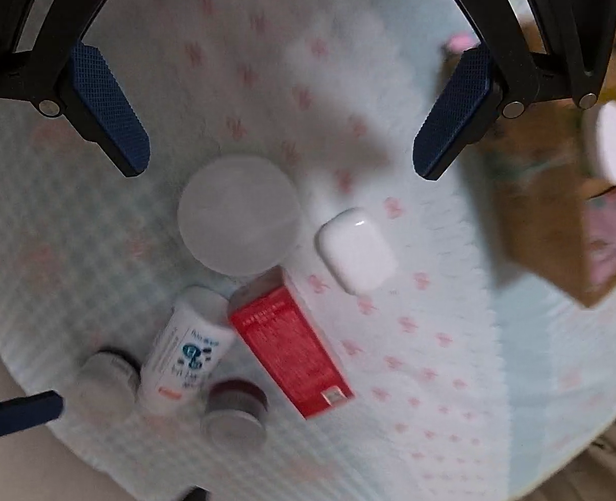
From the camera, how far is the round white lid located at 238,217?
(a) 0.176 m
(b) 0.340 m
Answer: (a) 0.176 m
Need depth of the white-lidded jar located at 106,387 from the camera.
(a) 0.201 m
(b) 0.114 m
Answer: (a) 0.201 m
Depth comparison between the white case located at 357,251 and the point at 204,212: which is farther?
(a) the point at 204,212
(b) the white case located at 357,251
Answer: (b) the white case located at 357,251
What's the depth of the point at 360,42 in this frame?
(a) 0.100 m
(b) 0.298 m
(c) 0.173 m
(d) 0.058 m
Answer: (c) 0.173 m
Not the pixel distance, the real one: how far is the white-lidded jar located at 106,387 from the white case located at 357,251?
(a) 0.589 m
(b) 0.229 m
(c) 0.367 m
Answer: (b) 0.229 m
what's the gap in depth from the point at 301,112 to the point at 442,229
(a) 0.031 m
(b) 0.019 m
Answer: (a) 0.031 m
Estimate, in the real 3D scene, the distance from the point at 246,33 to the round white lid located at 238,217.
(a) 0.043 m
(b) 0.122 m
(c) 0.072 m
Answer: (b) 0.122 m
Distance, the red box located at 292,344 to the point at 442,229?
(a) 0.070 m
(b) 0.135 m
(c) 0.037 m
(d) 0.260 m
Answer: (b) 0.135 m
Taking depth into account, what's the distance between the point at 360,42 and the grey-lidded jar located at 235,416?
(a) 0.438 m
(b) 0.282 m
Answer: (b) 0.282 m
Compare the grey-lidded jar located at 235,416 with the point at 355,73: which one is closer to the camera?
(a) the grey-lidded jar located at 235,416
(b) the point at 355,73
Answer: (b) the point at 355,73
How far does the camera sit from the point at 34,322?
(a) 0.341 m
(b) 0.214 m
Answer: (b) 0.214 m
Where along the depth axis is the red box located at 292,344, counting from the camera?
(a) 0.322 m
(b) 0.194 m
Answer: (b) 0.194 m
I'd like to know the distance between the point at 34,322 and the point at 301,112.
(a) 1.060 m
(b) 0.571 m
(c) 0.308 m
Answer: (c) 0.308 m
